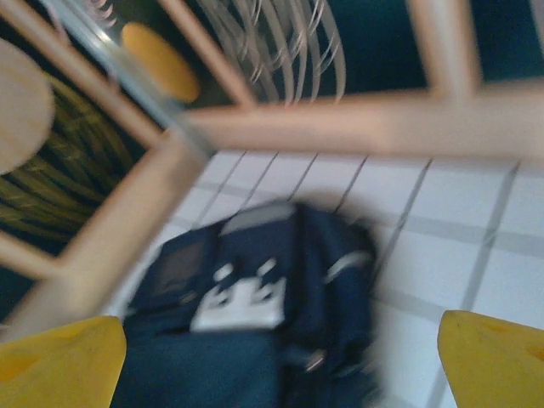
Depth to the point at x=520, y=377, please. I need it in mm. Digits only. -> 63
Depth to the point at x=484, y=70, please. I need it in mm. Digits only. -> 324
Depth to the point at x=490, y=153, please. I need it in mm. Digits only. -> 400
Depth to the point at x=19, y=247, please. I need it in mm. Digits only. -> 635
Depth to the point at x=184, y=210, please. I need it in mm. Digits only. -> 742
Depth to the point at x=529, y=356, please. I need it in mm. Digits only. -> 64
